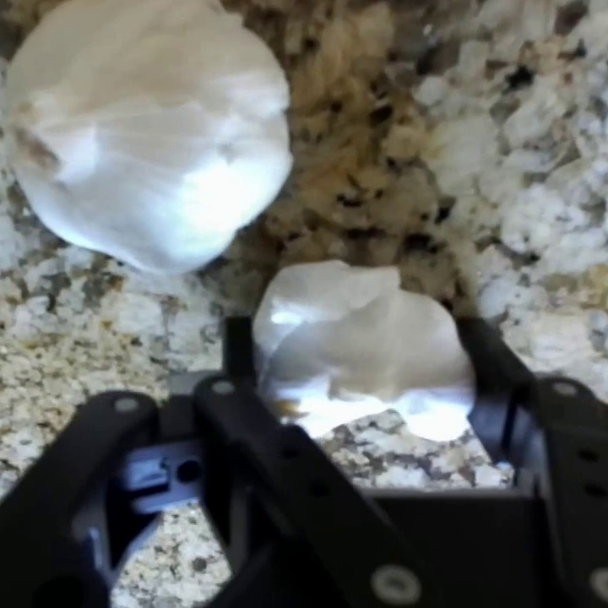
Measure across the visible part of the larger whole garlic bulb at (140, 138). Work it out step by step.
True size ≈ 5.3 cm
Edge pixels: (10, 138), (289, 138)
Size in pixels = 289 − 10 = 279 px
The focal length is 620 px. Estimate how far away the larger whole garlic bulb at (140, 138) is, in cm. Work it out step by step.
Depth = focal length × true size ÷ size in pixels = 620 × 5.3 ÷ 279 = 11.8 cm
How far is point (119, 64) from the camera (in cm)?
11.1
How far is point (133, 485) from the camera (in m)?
0.114
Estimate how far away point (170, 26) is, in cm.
11.4
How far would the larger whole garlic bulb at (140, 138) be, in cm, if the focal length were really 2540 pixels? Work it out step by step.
Depth = focal length × true size ÷ size in pixels = 2540 × 5.3 ÷ 279 = 48.3 cm
